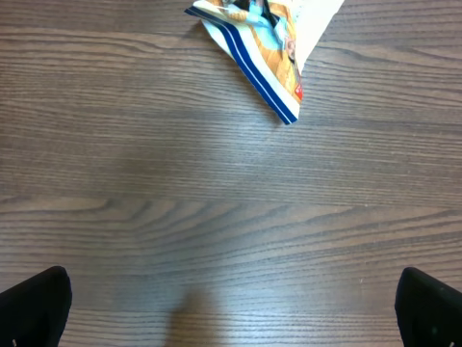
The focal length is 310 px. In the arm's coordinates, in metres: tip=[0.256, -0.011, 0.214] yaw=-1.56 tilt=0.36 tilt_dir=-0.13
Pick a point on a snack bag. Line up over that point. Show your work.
Snack bag: at (267, 32)
Where the gripper would land: (215, 186)
Offset right in the picture: about 0.039 m
Offset up in the picture: about 0.130 m
Picture right, in the arm's axes = (cos(yaw), sin(yaw)) = (cos(-1.56), sin(-1.56)) = (0.011, -1.000)
Picture up, in the arm's axes = (-sin(yaw), cos(yaw)) = (1.000, 0.011)
Move = offset right * picture right + offset up * picture up = 0.039 * (0.011, -1.000) + 0.130 * (1.000, 0.011) = (0.130, -0.038) m
New position = tip + move = (0.256, -0.011) + (0.130, -0.038) = (0.386, -0.049) m
Length of the move = sqrt(0.130^2 + (-0.038)^2) = 0.135 m
Lined up before moving (within 0.02 m)? 0.135 >= 0.02, so no
